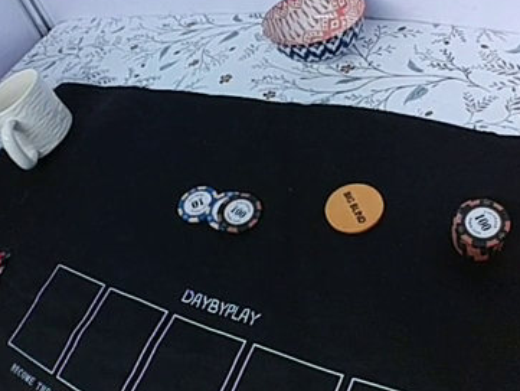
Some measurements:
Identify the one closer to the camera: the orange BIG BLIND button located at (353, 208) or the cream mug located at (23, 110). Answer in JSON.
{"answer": "orange BIG BLIND button"}
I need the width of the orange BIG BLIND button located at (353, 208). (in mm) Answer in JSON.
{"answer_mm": 49}
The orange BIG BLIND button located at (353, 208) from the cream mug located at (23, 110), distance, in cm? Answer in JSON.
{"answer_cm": 40.3}
